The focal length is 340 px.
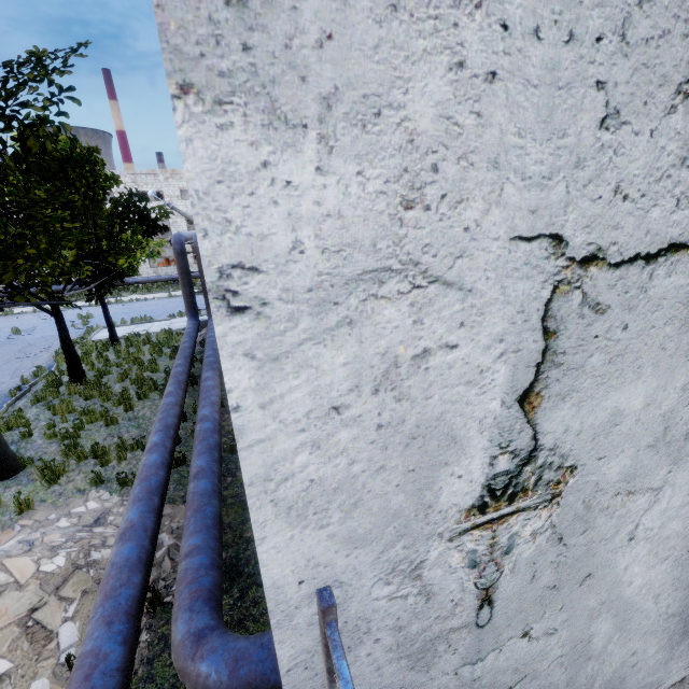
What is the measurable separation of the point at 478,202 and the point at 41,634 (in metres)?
6.98

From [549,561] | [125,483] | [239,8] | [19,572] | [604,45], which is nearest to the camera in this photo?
[239,8]

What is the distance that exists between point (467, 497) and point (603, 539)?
1.36m

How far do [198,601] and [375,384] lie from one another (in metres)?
4.44

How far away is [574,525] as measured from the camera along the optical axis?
6.91 feet

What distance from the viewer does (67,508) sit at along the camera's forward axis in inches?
289

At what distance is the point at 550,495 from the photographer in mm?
1926

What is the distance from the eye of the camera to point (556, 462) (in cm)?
185

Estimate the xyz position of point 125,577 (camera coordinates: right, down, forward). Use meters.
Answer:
(-2.84, 3.02, 4.46)

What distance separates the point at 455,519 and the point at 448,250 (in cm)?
131

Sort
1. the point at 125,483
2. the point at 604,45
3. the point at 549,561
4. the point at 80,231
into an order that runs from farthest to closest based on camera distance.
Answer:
the point at 80,231 > the point at 125,483 > the point at 549,561 > the point at 604,45

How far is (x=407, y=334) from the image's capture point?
1296 mm

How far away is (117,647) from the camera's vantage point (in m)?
3.76

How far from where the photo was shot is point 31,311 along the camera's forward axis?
27.2 meters

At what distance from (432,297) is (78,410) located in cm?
1386

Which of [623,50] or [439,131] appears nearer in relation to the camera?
[439,131]

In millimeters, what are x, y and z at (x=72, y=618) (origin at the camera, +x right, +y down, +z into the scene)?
(-3760, 3790, 4766)

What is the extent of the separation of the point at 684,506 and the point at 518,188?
285 centimetres

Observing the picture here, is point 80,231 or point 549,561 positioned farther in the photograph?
point 80,231

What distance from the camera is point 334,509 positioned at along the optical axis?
56.7 inches

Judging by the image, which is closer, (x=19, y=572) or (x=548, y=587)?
(x=548, y=587)

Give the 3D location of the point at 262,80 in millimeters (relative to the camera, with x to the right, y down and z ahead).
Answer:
(-217, -698, 910)

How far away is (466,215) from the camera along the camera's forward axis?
1227mm
